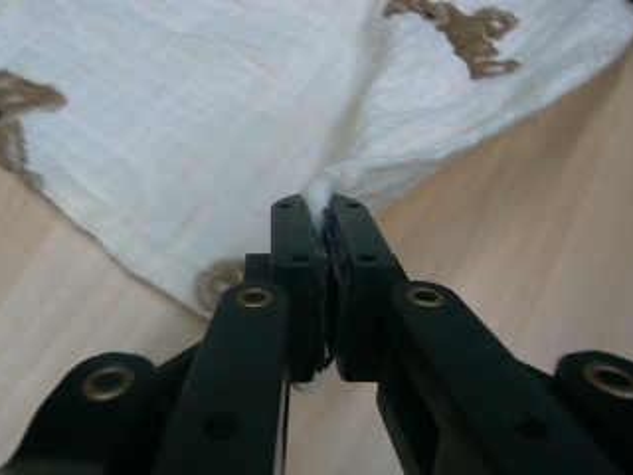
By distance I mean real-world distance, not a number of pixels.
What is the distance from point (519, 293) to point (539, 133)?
85 millimetres

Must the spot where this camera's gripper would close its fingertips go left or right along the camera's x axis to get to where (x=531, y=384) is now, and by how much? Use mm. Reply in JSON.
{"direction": "right", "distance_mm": 26}

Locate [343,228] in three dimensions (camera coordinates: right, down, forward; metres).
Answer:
(0.006, -0.002, 0.098)

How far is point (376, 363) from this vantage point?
86mm

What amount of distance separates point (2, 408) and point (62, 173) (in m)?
0.09

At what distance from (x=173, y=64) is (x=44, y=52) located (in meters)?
0.06

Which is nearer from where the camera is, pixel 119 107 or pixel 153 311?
pixel 153 311

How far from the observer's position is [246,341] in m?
0.07

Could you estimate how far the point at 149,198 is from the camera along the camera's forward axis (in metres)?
0.16

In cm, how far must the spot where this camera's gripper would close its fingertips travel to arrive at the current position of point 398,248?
6.6

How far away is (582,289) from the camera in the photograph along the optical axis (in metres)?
0.18

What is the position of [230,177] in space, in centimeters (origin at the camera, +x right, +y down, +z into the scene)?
(-3.6, -2.5, 17.4)

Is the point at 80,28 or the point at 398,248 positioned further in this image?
the point at 80,28

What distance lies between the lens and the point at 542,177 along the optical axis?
19.9 cm

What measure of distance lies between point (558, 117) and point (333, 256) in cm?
17.6

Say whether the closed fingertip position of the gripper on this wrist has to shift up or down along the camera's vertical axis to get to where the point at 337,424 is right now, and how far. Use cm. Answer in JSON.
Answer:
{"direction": "down", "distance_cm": 5.5}

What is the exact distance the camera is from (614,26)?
8.76 inches

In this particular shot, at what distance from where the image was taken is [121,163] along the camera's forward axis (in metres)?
0.17

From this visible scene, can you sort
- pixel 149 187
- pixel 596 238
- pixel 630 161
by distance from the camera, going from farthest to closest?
pixel 630 161, pixel 596 238, pixel 149 187

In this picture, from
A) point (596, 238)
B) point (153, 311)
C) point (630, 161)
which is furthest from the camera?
point (630, 161)

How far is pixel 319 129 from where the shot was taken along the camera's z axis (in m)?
0.19

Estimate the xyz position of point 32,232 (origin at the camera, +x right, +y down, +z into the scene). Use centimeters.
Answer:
(-10.6, -0.2, 15.1)

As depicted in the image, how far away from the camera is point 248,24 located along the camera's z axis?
21.5cm

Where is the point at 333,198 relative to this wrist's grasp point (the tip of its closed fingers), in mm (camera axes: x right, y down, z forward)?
(3, -17, 8)

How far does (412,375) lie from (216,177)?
0.13 metres

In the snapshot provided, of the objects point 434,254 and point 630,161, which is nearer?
point 434,254

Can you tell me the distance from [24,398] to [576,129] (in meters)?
0.26
